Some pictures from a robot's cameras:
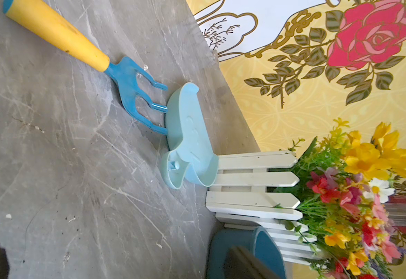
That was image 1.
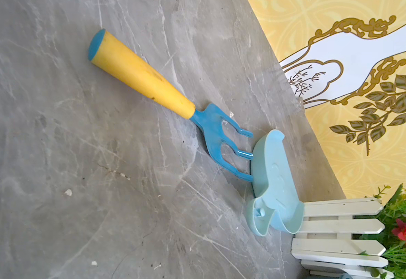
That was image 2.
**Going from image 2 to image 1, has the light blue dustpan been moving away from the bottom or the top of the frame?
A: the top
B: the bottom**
B

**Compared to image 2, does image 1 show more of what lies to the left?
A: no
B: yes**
A

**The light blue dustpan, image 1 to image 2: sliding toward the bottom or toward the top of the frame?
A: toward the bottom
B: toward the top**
A

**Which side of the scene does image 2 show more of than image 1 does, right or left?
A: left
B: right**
A

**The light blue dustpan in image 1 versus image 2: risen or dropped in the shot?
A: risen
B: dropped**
A

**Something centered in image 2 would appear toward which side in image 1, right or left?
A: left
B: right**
A

